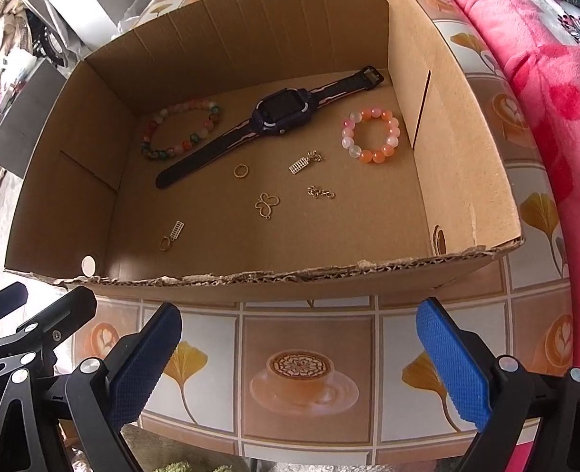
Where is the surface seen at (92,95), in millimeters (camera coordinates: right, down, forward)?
(-206, -141, 225)

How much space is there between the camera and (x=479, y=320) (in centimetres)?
16.5

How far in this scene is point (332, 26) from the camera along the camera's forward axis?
205mm

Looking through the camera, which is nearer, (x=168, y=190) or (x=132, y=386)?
(x=132, y=386)

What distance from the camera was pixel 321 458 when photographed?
0.16 meters

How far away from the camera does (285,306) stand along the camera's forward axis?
20.5 cm

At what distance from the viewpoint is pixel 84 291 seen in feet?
0.41

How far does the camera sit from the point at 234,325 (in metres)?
0.21

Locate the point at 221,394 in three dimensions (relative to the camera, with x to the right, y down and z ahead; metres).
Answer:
(-0.053, 0.120, 0.194)

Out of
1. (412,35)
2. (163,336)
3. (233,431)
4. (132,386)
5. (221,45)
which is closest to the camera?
(132,386)

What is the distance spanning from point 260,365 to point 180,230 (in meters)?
0.13

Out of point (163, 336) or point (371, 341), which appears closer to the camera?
point (163, 336)

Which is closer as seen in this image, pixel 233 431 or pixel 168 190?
pixel 233 431

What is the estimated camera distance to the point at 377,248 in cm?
20.1

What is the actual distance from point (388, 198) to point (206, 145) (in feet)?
0.56

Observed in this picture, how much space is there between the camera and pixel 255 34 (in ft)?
0.70

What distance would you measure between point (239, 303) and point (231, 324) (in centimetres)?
1.7

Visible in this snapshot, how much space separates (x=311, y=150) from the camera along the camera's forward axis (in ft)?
0.77

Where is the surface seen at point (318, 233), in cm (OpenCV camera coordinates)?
(2.1, -0.2, 21.4)

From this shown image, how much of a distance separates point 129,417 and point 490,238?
0.14 meters

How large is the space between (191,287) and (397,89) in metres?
0.23

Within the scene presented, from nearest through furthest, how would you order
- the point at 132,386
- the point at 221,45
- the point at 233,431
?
the point at 132,386
the point at 233,431
the point at 221,45

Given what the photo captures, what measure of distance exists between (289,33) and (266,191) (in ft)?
0.48
